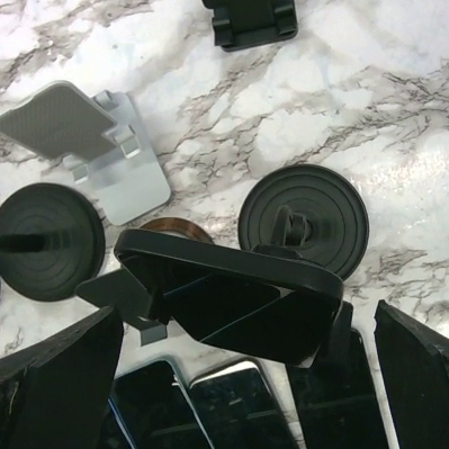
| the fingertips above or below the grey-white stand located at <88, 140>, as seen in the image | below |
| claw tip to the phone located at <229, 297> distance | 0.9cm |
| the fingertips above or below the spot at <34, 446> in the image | above |
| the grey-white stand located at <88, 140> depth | 34.8cm |
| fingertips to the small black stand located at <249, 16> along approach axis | 30.5cm |
